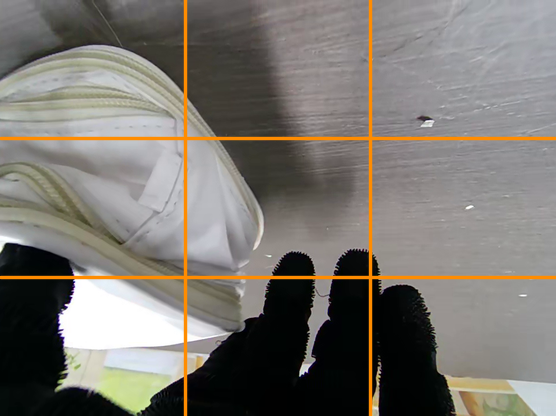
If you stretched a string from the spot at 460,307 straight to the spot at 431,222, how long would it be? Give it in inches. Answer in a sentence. It's about 5.3 inches.
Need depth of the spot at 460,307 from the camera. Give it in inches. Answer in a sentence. I'd say 10.7 inches.
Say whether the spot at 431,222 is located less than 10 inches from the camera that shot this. Yes
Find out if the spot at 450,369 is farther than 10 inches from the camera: Yes
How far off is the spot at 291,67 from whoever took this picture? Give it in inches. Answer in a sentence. I'd estimate 4.3 inches.
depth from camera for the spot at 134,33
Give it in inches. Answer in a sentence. I'd estimate 4.0 inches.
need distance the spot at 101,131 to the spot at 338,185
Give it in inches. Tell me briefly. Straight line: 4.2 inches.
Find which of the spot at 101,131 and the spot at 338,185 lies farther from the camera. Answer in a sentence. It would be the spot at 338,185.
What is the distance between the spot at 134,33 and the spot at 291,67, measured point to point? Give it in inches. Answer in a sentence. It comes to 2.1 inches.
